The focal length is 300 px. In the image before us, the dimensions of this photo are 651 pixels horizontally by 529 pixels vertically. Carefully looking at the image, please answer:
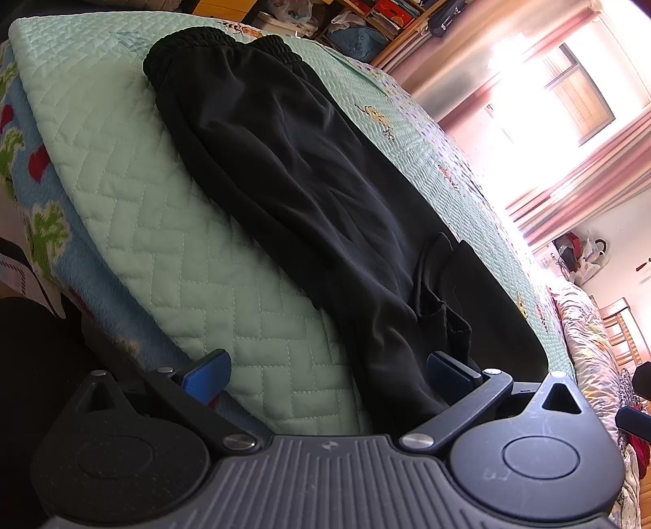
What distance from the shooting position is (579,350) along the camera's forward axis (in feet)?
3.455

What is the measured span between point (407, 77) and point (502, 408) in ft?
8.086

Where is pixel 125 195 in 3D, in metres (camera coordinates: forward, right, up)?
(0.145, -0.120, 0.050)

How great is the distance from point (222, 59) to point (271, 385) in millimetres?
234

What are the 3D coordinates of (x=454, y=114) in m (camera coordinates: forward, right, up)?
(1.990, 0.989, 1.306)

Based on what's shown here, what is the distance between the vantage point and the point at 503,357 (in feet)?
1.065

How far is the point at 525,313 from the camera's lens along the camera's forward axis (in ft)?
2.196

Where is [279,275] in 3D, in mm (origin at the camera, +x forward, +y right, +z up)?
(188, -31, 4)

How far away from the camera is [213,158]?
0.569 feet

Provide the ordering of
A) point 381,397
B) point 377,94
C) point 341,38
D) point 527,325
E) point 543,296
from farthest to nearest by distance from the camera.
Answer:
point 341,38
point 543,296
point 377,94
point 527,325
point 381,397

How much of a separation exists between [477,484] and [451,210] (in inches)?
24.96

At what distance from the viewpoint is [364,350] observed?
0.594 feet

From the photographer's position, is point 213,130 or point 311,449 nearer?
point 311,449

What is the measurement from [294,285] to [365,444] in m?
0.140

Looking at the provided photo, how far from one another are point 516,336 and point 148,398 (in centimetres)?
40.7

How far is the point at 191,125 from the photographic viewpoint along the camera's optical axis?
169mm

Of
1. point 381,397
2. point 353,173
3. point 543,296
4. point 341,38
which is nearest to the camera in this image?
point 381,397

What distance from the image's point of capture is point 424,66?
1792mm

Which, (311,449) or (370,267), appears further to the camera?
(370,267)

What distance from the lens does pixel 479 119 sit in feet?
6.554

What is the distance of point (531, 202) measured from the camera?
6.954 ft

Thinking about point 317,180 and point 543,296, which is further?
point 543,296

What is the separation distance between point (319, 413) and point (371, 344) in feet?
0.171
